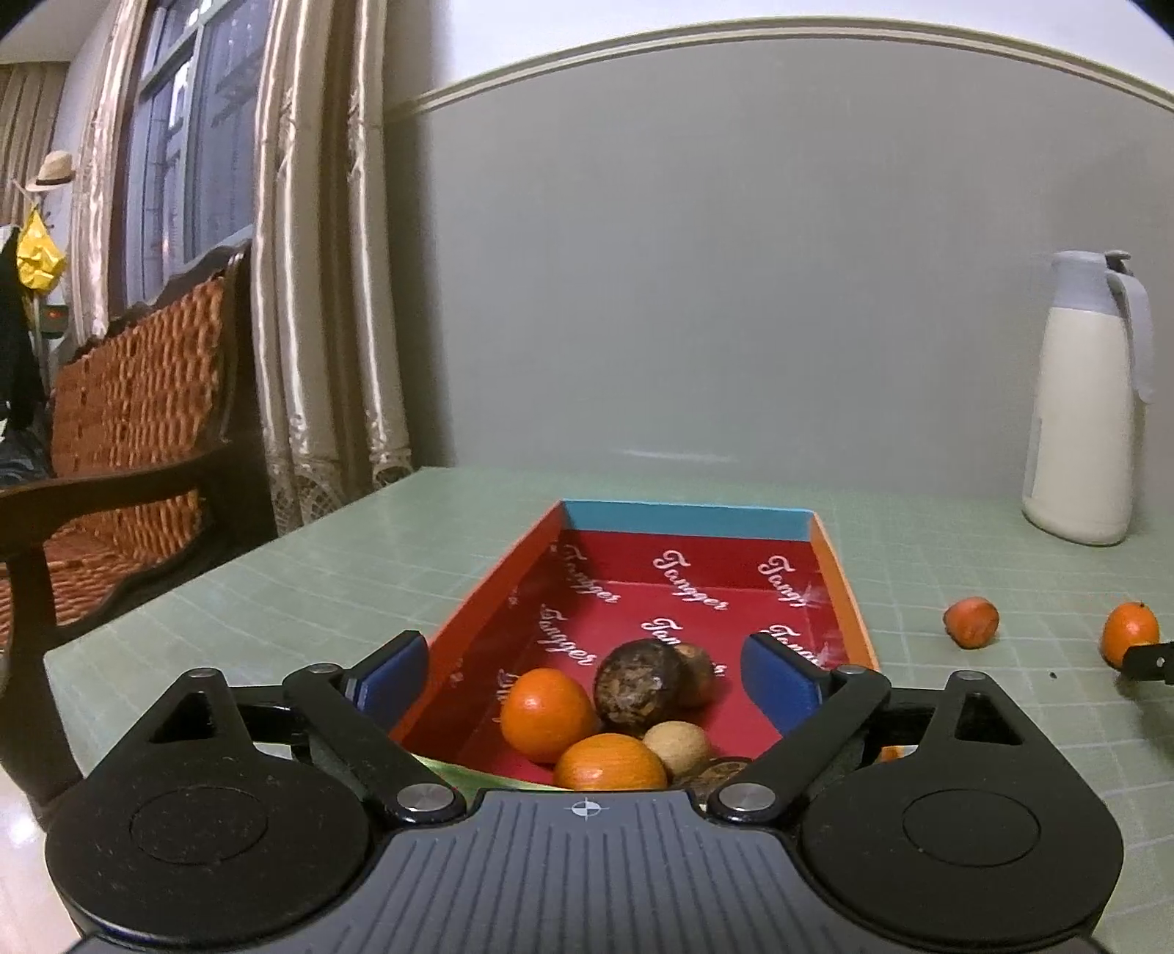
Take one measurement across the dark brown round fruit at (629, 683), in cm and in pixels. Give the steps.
True size ≈ 3.5 cm
Edges: (596, 674), (676, 697)
Apparent size = sqrt((676 - 596)^2 + (697 - 674)^2) = 83 px
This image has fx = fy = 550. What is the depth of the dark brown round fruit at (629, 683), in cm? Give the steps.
Depth = focal length * true size / apparent size = 550 * 3.5 / 83 = 23.2 cm
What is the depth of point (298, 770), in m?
0.06
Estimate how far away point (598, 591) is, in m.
0.36
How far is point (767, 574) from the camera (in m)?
0.34
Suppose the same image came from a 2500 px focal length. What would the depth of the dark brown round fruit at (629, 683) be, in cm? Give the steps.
Depth = focal length * true size / apparent size = 2500 * 3.5 / 83 = 105.4 cm
